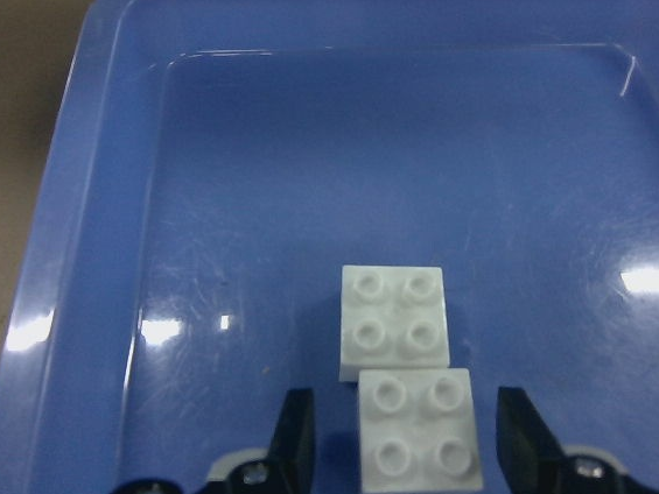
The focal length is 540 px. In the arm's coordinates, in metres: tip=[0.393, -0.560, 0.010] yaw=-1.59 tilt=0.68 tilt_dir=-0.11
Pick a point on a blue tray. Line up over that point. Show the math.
Blue tray: at (95, 60)
Going straight down, the gripper lands at: (406, 421)
Gap right in the picture: about -0.112 m
Gap up in the picture: about 0.123 m
Picture right, in the arm's axes = (cos(yaw), sin(yaw)) = (cos(-1.59), sin(-1.59)) = (-0.019, -1.000)
Picture up, in the arm's axes = (-sin(yaw), cos(yaw)) = (1.000, -0.019)
Move = gap right * picture right + gap up * picture up = -0.112 * (-0.019, -1.000) + 0.123 * (1.000, -0.019) = (0.125, 0.110) m
New position = tip + move = (0.393, -0.560) + (0.125, 0.110) = (0.518, -0.450) m
Length of the move = sqrt(0.125^2 + 0.110^2) = 0.167 m
Already lined up (within 0.02 m)? 0.167 >= 0.02, so no
